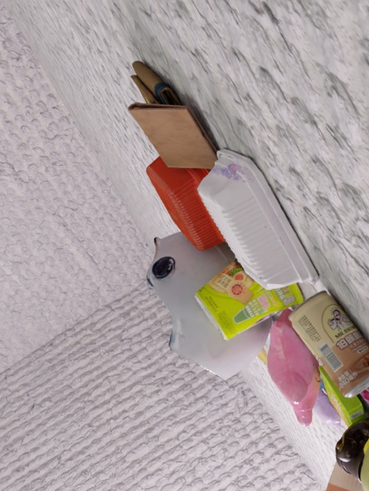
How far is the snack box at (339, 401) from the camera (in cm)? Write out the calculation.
Endpoints: (321, 367), (355, 422)
Actual span: about 9.8 cm
Apparent span = sqrt((355 - 321)^2 + (422 - 367)^2) = 65 px
Focal length: about 740 px
Depth = focal length * actual span / apparent span = 740 * 9.8 / 65 = 111.6 cm
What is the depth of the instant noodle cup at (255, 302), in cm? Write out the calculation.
Endpoints: (215, 325), (297, 284)
Actual span: about 12.8 cm
Apparent span = sqrt((297 - 215)^2 + (325 - 284)^2) = 92 px
Depth = focal length * actual span / apparent span = 740 * 12.8 / 92 = 103.0 cm
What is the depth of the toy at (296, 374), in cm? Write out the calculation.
Endpoints: (285, 310), (306, 425)
Actual span: about 17.6 cm
Apparent span = sqrt((306 - 285)^2 + (425 - 310)^2) = 117 px
Depth = focal length * actual span / apparent span = 740 * 17.6 / 117 = 111.3 cm
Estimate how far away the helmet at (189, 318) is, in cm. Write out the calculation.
Endpoints: (157, 237), (237, 373)
Actual span: about 25.2 cm
Apparent span = sqrt((237 - 157)^2 + (373 - 237)^2) = 158 px
Depth = focal length * actual span / apparent span = 740 * 25.2 / 158 = 118.0 cm
